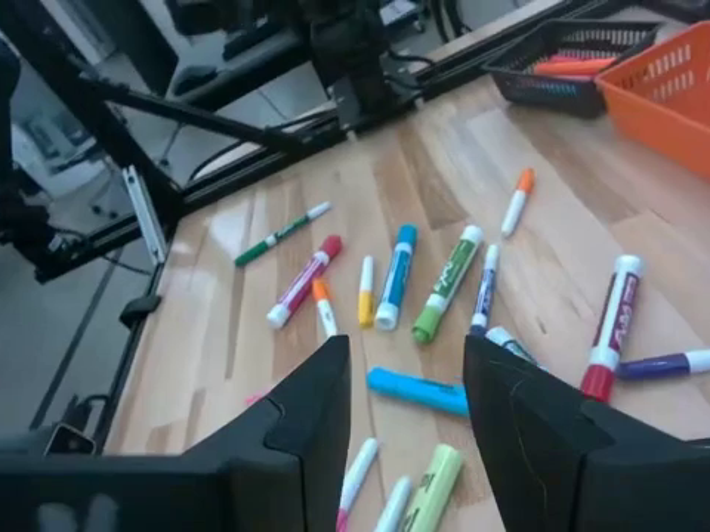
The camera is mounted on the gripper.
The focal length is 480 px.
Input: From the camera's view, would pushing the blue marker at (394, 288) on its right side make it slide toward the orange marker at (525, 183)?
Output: no
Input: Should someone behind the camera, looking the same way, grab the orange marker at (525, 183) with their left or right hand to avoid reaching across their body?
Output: right
